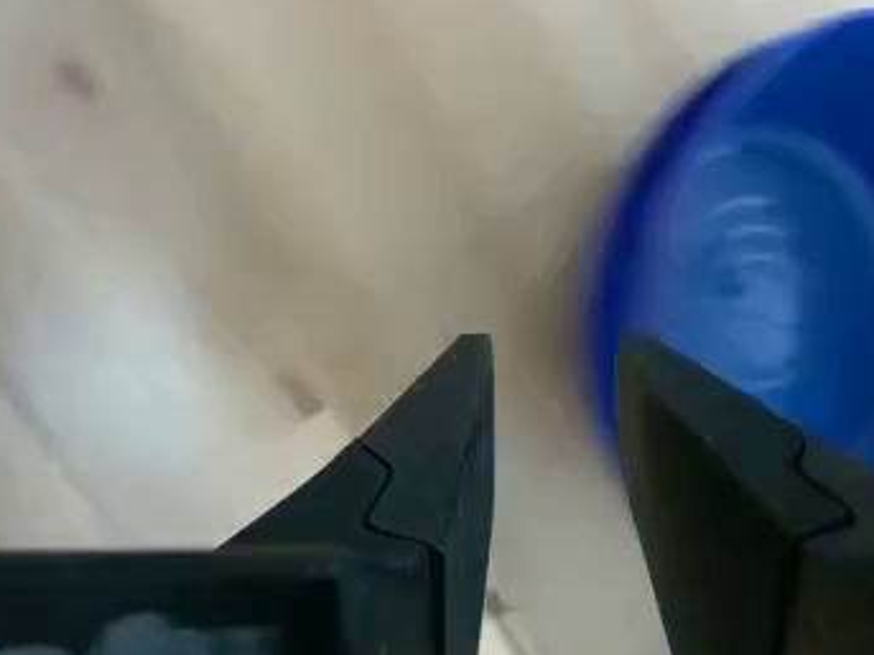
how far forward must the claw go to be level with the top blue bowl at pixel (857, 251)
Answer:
10 cm
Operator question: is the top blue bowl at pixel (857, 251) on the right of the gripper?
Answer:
yes
